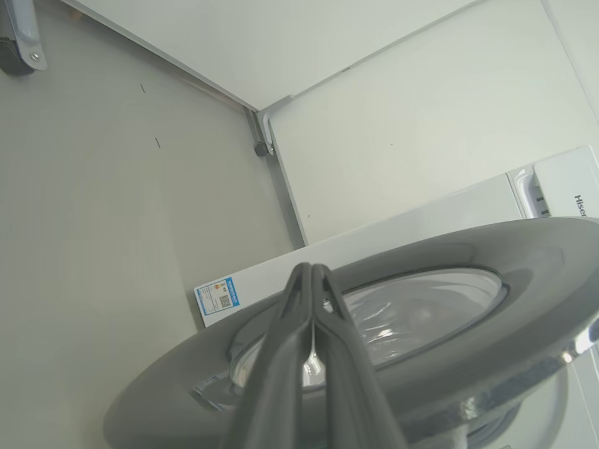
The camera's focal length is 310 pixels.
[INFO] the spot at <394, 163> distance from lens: 39.6 in
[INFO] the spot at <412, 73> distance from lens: 38.7 in
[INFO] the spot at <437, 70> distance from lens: 37.5 in
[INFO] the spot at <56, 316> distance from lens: 17.9 in
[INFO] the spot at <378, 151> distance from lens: 40.4 in
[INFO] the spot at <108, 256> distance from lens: 22.3 in
